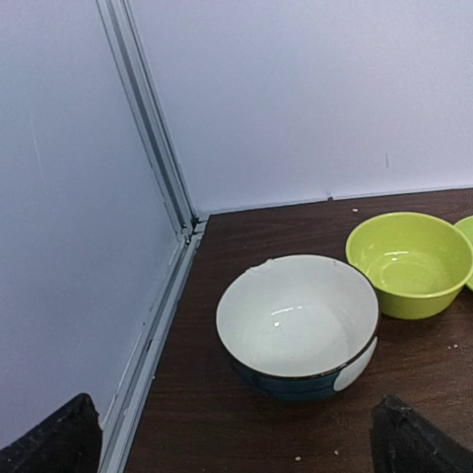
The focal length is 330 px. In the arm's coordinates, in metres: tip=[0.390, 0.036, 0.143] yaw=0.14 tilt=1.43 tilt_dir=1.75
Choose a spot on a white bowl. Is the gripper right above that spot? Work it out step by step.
White bowl: at (299, 315)
Spot straight below the gripper: below the image
Error right in the image ≈ 0.029 m
Error up in the image ≈ 0.135 m
Image right, in the arm's axes = (cos(yaw), sin(yaw)) = (cos(0.14), sin(0.14)) = (0.990, 0.140)
Image up, in the arm's axes = (-sin(yaw), cos(yaw)) = (-0.140, 0.990)
Move = error right · image right + error up · image up = 0.029 · (0.990, 0.140) + 0.135 · (-0.140, 0.990) = (0.010, 0.138) m
Goal = tip + move = (0.390, 0.036) + (0.010, 0.138) = (0.400, 0.174) m
Length of the move = √(0.010² + 0.138²) = 0.138 m
Lined up (within 0.02 m)? 0.138 ≥ 0.02, so no
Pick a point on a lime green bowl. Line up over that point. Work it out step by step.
Lime green bowl: at (417, 260)
Spot straight below the gripper: below the image
Error right in the image ≈ 0.154 m
Error up in the image ≈ 0.185 m
Image right, in the arm's axes = (cos(yaw), sin(yaw)) = (cos(0.14), sin(0.14)) = (0.990, 0.140)
Image up, in the arm's axes = (-sin(yaw), cos(yaw)) = (-0.140, 0.990)
Move = error right · image right + error up · image up = 0.154 · (0.990, 0.140) + 0.185 · (-0.140, 0.990) = (0.127, 0.205) m
Goal = tip + move = (0.390, 0.036) + (0.127, 0.205) = (0.517, 0.241) m
Length of the move = √(0.127² + 0.205²) = 0.241 m
Lined up already (within 0.02 m)? 0.241 ≥ 0.02, so no
